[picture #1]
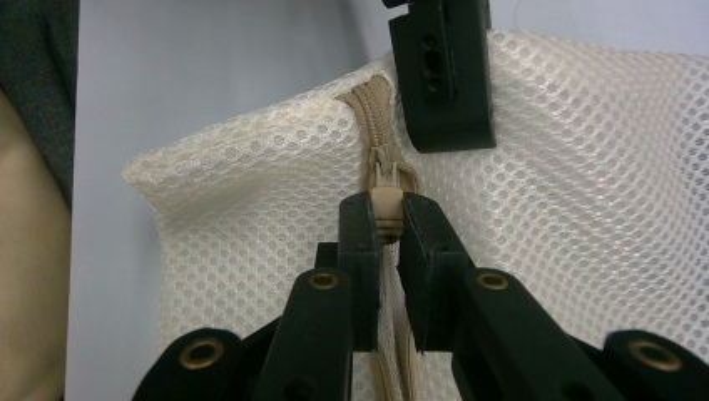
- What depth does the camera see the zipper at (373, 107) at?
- 9.7 centimetres
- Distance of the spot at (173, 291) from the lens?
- 10.2 centimetres
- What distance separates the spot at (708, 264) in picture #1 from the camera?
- 12.6 centimetres
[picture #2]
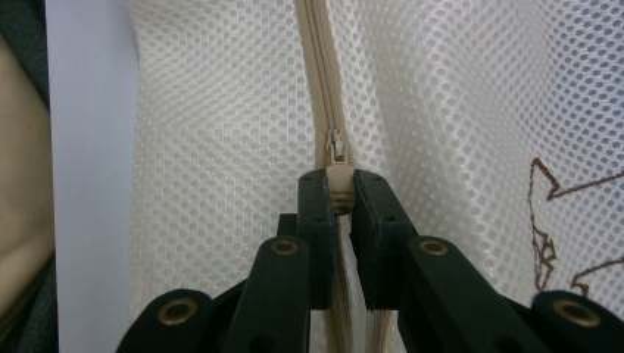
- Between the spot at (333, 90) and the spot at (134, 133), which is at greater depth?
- the spot at (134, 133)
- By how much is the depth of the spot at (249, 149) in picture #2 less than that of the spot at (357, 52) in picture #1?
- 5.8 centimetres
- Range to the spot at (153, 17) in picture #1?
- 14.4 centimetres
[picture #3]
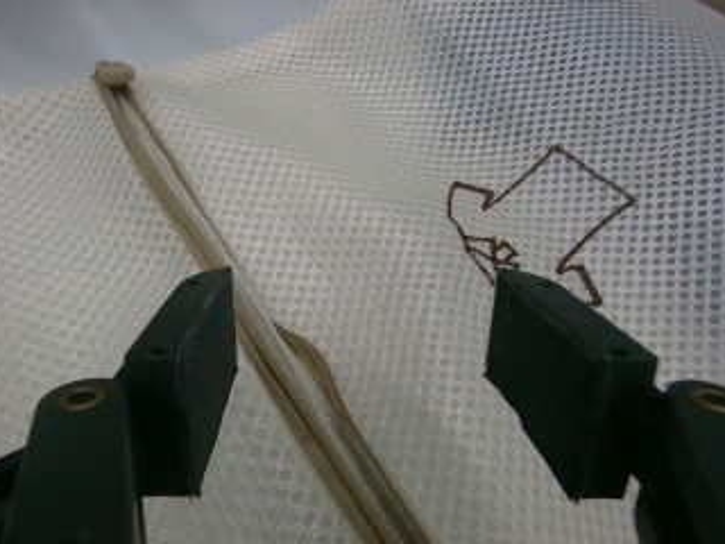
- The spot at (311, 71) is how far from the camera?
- 23.1 centimetres
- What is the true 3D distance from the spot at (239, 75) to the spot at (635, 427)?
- 20.6 centimetres
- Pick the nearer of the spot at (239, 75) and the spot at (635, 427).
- the spot at (635, 427)
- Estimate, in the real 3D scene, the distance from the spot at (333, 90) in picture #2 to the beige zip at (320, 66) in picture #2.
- 0.9 centimetres
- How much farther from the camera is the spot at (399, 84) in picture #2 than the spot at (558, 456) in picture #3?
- 2.0 centimetres
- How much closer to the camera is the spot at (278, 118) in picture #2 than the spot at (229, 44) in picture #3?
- 12.8 centimetres
